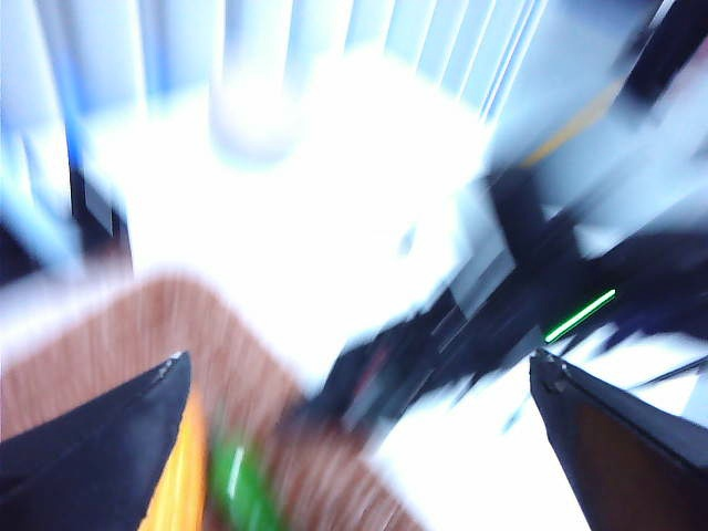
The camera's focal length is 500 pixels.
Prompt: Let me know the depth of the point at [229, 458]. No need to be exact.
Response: Close to 0.08 m.

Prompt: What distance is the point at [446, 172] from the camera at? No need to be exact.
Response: Estimated at 0.84 m.

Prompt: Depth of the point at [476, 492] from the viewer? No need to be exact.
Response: Maybe 0.06 m.

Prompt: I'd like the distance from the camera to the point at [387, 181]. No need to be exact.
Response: The camera is 0.78 m from the point at [387, 181].

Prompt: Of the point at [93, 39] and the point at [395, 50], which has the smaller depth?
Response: Going with the point at [93, 39].

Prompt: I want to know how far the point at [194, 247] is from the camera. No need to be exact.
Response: Approximately 0.59 m.

